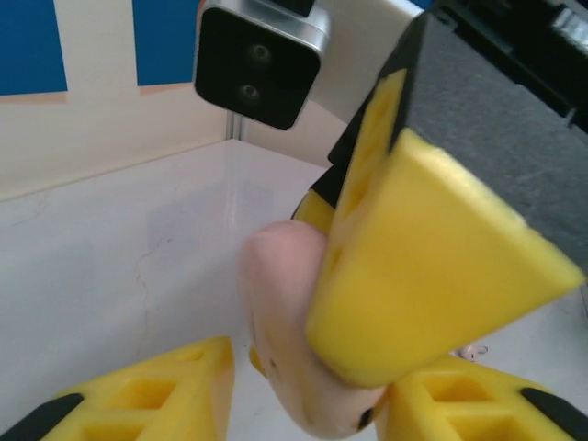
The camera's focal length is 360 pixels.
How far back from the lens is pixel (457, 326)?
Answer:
Approx. 0.054 m.
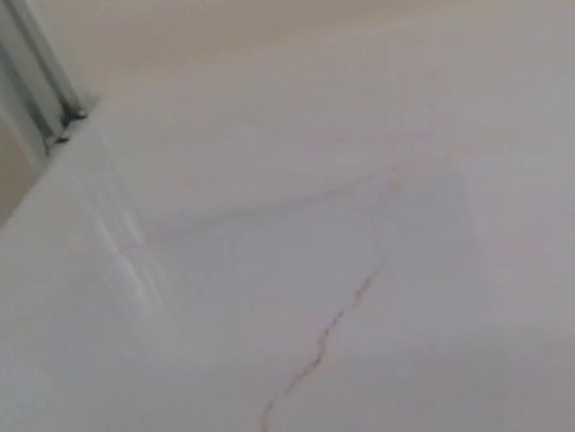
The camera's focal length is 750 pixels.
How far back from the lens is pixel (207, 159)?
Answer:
Approx. 0.386 m.
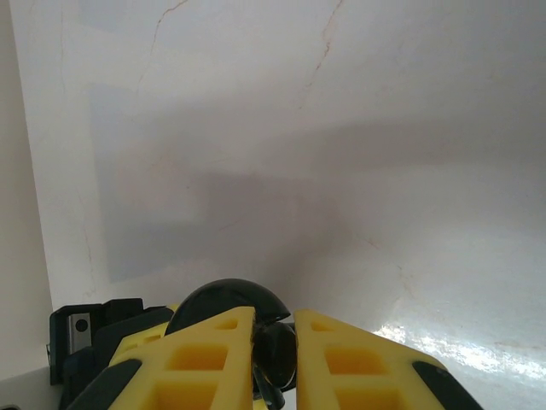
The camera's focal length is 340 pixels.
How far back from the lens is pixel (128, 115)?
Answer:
Approx. 0.303 m.
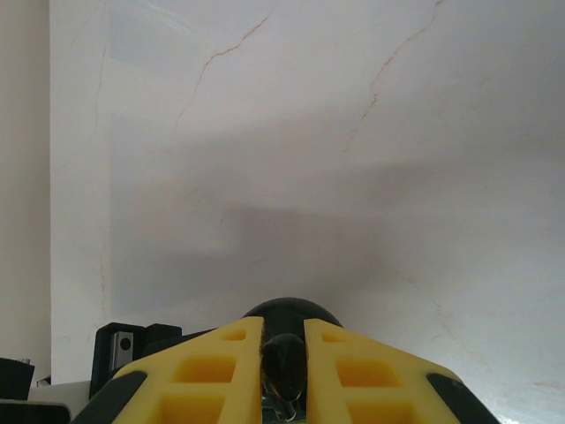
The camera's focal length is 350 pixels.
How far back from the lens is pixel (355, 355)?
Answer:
Approx. 0.070 m.
